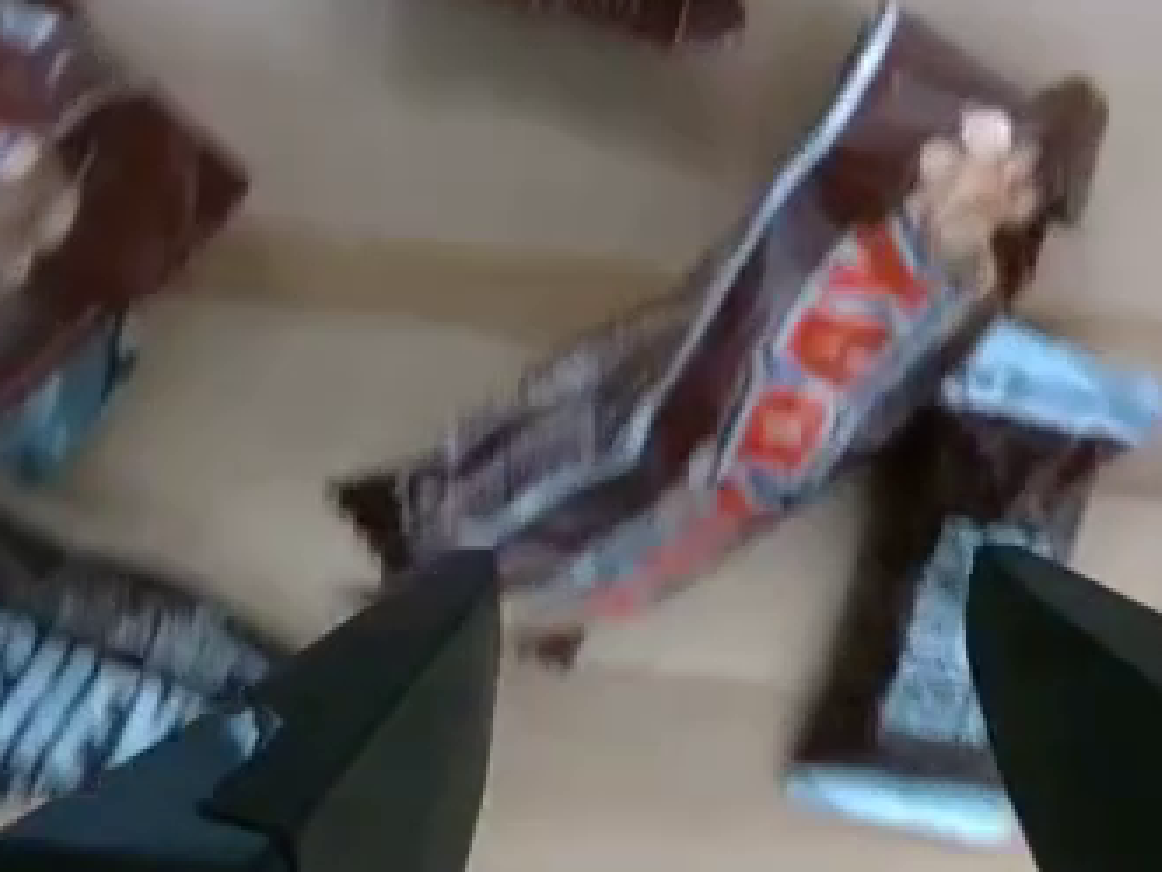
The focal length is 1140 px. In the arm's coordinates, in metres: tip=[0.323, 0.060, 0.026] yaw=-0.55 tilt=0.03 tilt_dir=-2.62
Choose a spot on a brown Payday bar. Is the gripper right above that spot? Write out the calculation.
Brown Payday bar: pixel (698, 418)
Going straight down, the gripper lands at: (760, 551)
Gap right in the picture ≈ -0.007 m
Gap up in the picture ≈ 0.017 m
Picture right, in the arm's axes = (cos(yaw), sin(yaw)) = (cos(-0.55), sin(-0.55)) = (0.853, -0.523)
Picture up, in the arm's axes = (-sin(yaw), cos(yaw)) = (0.523, 0.853)
Move = gap right * picture right + gap up * picture up = -0.007 * (0.853, -0.523) + 0.017 * (0.523, 0.853) = (0.003, 0.018) m
Goal = tip + move = (0.323, 0.060) + (0.003, 0.018) = (0.326, 0.078) m
Distance to move = sqrt(0.003^2 + 0.018^2) = 0.018 m
Lined up (within 0.02 m)? 0.018 < 0.02, so yes
